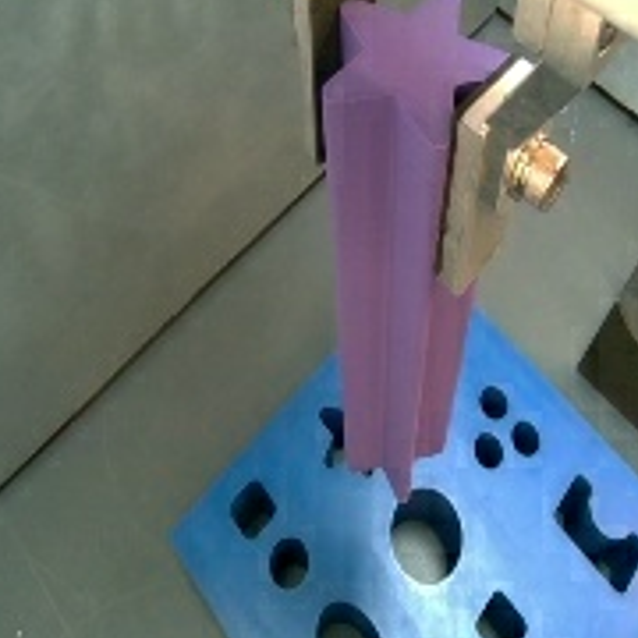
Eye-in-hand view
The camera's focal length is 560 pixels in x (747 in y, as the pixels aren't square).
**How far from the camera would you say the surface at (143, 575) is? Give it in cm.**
Approximately 36.9cm

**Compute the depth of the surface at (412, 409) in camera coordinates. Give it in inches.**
Approximately 7.4in

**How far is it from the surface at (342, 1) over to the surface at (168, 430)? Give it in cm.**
Approximately 31.5cm

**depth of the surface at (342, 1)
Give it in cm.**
Approximately 14.2cm

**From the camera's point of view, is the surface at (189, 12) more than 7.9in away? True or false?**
True

